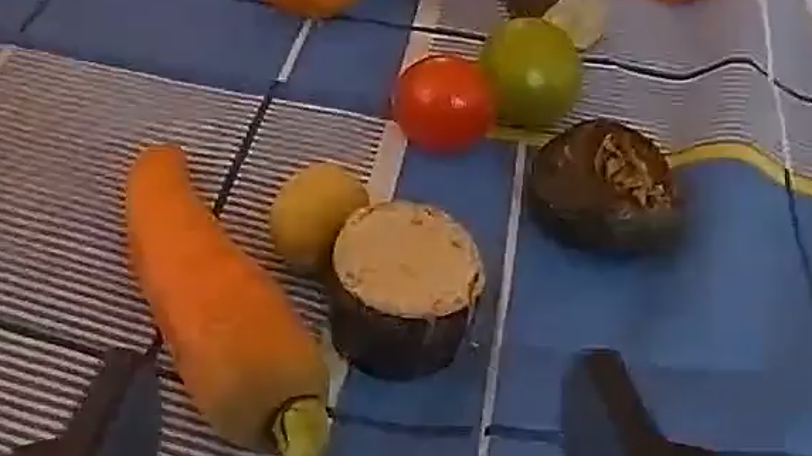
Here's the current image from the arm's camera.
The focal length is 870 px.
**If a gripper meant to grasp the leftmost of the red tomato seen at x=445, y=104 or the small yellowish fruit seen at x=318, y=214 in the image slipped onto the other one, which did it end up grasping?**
the red tomato

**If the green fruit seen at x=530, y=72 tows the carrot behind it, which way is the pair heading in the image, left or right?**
right

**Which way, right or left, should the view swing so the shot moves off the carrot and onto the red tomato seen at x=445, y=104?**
right

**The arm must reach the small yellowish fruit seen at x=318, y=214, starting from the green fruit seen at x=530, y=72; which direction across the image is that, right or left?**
left

